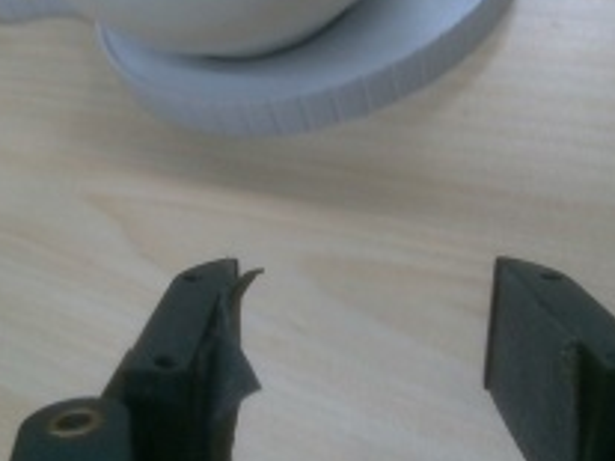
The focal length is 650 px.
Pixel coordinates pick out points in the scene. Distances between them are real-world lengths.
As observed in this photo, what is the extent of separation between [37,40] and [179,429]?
0.27 m

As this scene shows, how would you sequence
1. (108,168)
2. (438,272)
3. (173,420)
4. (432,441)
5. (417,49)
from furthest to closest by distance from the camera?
(108,168)
(417,49)
(438,272)
(432,441)
(173,420)

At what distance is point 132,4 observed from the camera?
183mm

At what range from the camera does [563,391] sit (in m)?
0.08

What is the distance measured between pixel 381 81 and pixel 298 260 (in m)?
0.07

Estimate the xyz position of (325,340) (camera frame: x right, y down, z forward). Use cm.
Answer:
(0.5, 2.9, 17.1)

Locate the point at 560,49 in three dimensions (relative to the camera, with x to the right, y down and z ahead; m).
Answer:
(0.082, -0.058, 0.211)

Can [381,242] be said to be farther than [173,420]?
Yes

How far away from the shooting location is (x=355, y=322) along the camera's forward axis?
172mm

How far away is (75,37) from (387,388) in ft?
0.70

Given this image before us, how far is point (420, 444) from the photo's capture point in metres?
0.15

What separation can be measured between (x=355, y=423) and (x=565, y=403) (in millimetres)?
85

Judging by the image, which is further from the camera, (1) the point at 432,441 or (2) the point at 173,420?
(1) the point at 432,441

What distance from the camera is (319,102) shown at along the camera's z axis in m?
0.21

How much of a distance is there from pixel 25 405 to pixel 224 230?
0.08m

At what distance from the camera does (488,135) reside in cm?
19.8

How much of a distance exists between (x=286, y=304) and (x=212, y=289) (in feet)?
0.29

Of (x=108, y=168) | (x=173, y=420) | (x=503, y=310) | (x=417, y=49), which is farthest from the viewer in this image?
(x=108, y=168)

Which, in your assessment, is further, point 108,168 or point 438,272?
point 108,168

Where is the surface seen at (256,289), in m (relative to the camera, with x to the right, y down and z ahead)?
(-0.015, 0.017, 0.186)

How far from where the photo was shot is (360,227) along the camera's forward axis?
0.19m

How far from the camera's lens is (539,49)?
21.3 cm

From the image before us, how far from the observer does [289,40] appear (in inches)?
8.07
